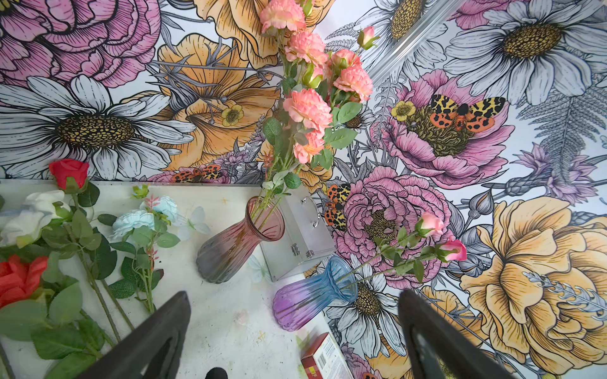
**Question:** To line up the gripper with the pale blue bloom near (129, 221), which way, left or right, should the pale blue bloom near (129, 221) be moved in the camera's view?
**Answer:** right

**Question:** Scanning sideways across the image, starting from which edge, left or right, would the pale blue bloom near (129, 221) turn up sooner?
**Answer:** left

